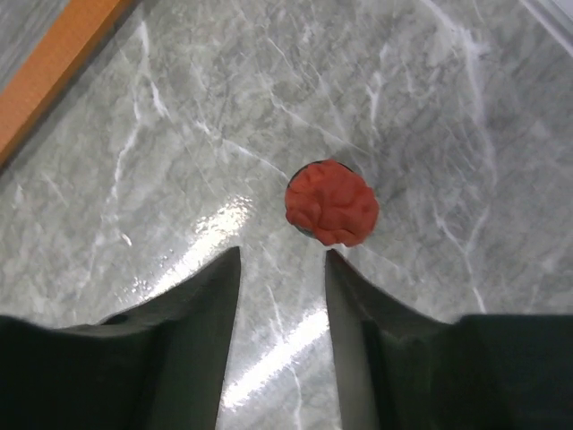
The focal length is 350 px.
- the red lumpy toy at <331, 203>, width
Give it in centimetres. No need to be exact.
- 4 cm
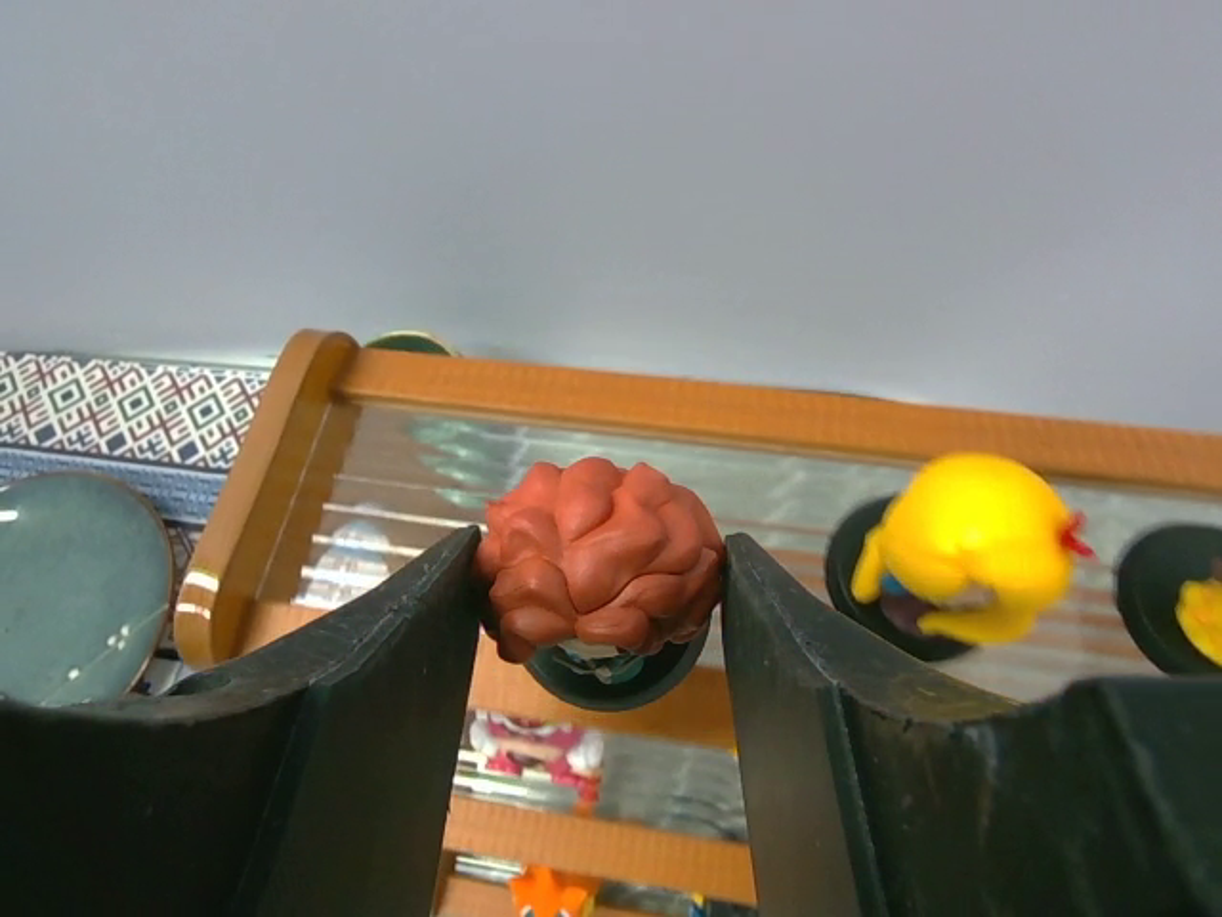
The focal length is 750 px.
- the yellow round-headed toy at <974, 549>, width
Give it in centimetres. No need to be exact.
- 4 cm
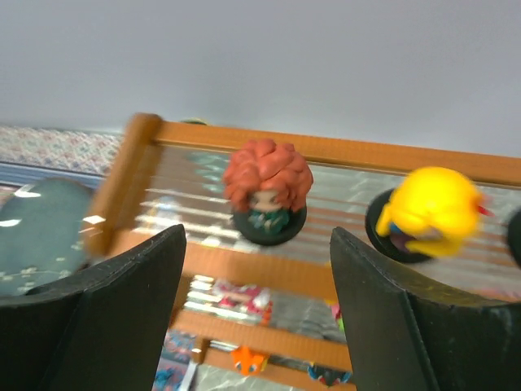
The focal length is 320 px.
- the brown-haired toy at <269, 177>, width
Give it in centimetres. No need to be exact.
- 4 cm
